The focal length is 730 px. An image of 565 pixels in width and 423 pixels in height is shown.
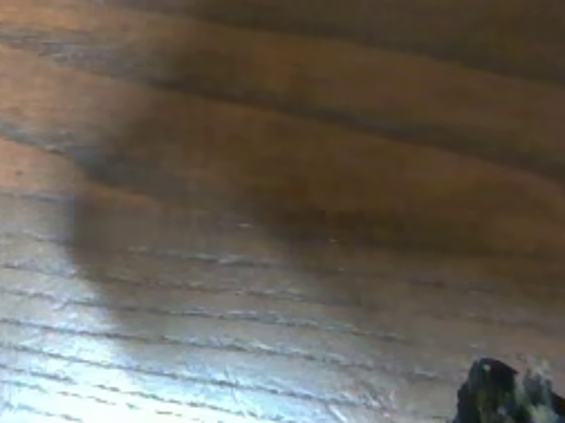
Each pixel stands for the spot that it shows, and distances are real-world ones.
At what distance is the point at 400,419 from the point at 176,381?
41mm

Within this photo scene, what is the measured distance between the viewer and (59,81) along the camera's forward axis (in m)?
0.135

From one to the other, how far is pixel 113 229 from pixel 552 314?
78 millimetres

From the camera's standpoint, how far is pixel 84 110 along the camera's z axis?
0.135 meters

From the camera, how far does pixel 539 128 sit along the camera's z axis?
0.133m

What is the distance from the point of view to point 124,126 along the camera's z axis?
0.444 ft

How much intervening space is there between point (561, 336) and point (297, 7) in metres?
0.073

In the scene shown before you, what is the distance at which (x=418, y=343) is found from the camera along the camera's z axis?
0.136 m

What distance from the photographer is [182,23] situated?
0.438 ft

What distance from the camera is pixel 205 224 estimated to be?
136 millimetres

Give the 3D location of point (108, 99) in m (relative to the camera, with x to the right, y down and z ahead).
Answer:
(-0.033, -0.021, 0.135)

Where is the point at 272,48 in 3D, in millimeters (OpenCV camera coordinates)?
(-2, -30, 133)

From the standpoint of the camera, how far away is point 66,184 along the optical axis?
137 millimetres

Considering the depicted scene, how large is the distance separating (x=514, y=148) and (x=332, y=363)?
0.049 metres

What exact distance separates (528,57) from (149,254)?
0.245ft

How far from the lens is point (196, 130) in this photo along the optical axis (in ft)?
0.443

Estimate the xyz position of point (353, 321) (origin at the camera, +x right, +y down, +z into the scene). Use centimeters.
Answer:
(1.2, 2.0, 13.7)

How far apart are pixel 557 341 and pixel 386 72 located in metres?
0.054
